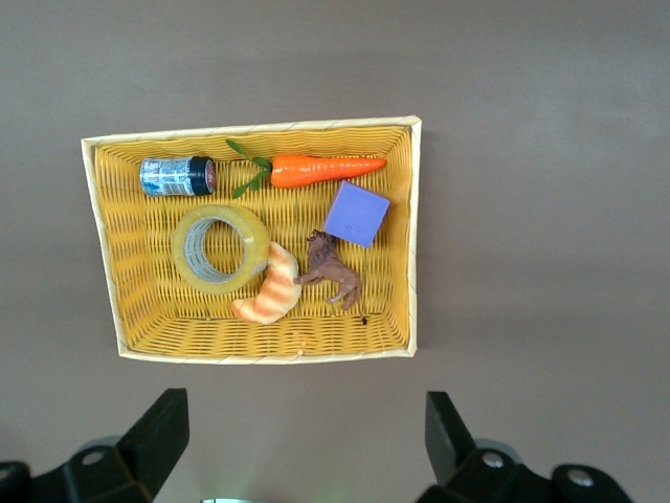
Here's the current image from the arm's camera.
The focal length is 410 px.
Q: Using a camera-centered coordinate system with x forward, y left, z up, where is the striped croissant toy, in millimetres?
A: (531, 78, -59)
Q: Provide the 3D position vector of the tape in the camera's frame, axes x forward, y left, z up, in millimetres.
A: (508, 180, -17)
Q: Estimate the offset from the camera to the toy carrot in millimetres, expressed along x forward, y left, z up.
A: (490, 58, 98)
